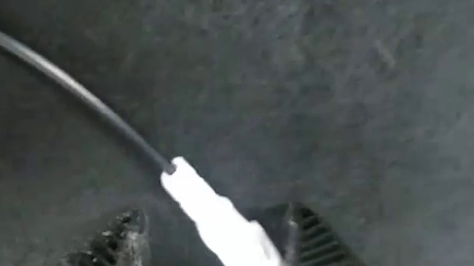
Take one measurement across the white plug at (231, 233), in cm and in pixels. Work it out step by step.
Real span ≈ 1.4 cm
Edge pixels: (210, 248), (250, 221)
Span in the image = √((250 - 210)² + (248 - 221)²) = 48 px
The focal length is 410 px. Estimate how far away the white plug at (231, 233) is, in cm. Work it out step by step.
Depth = focal length · real span / span in the image = 410 · 1.4 / 48 = 12.0 cm
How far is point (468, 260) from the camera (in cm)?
12.2
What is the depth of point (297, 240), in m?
0.105
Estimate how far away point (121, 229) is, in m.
0.116
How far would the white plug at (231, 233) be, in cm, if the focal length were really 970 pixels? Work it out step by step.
Depth = focal length · real span / span in the image = 970 · 1.4 / 48 = 28.3 cm
